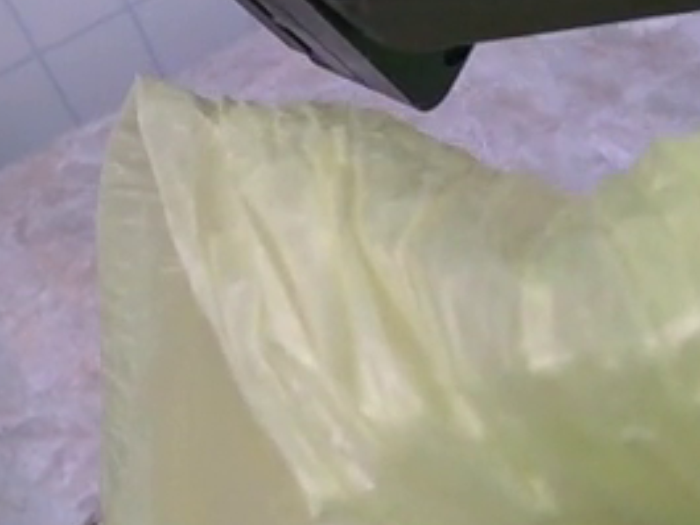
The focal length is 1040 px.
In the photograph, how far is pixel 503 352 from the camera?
0.07 meters

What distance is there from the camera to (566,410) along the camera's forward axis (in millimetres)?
69

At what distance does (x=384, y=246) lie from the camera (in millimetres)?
82

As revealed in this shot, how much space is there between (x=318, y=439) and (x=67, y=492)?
365 mm

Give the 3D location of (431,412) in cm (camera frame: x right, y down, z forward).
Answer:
(0.6, 1.1, 7.5)

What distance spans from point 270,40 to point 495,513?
1.865ft

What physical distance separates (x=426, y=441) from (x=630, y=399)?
16mm

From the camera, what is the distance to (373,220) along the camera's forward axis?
8.4 cm

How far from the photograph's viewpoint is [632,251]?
0.07 metres

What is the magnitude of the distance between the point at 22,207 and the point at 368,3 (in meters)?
0.50

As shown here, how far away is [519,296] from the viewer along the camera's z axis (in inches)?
2.83

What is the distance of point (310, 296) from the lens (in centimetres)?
8.4

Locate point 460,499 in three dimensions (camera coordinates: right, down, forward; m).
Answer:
(0.008, 0.017, 0.076)

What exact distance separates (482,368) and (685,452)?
0.01m

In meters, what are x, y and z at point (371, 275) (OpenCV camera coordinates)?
(0.002, 0.001, 0.081)

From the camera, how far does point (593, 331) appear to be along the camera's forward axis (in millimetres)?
68

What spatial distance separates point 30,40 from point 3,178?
3.64 inches

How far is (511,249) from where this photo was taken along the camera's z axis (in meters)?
0.08
